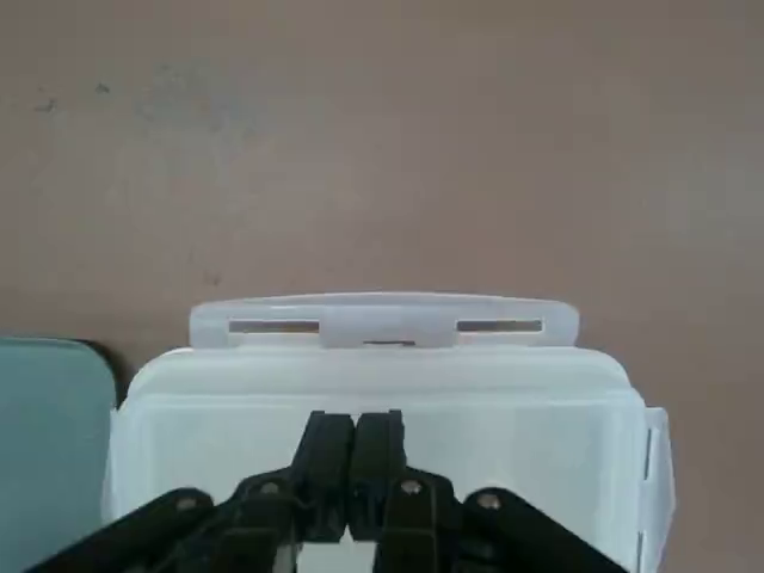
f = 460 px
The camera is 12 in above the table.
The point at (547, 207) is 0 in above the table.
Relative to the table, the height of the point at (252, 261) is 0 in.
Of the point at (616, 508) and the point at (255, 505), the point at (616, 508) is lower.
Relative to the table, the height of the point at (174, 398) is 5 in.
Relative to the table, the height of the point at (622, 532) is 5 in.
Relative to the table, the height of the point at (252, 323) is 4 in.
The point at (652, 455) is 5 in above the table.
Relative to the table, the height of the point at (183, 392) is 5 in.
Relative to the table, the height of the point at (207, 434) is 4 in.
